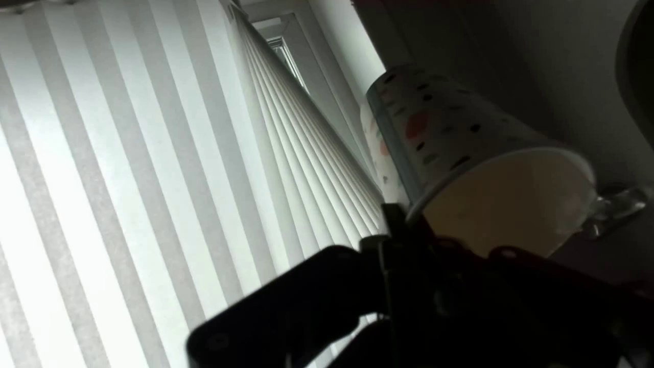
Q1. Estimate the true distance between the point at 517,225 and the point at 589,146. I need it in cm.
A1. Roughly 34.0 centimetres.

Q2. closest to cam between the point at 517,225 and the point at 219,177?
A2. The point at 517,225.

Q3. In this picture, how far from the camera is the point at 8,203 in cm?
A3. Roughly 39.8 centimetres.

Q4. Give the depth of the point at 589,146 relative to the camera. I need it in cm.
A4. Roughly 44.7 centimetres.

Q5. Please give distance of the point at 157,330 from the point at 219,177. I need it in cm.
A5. Roughly 18.6 centimetres.

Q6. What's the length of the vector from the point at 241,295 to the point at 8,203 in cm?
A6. Roughly 26.5 centimetres.

